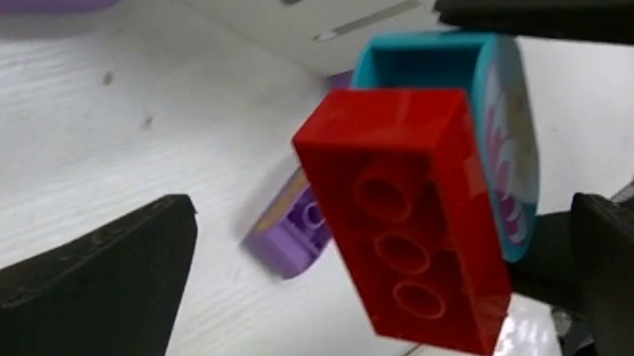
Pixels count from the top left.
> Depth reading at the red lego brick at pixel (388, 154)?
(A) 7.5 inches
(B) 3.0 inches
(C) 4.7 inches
(C) 4.7 inches
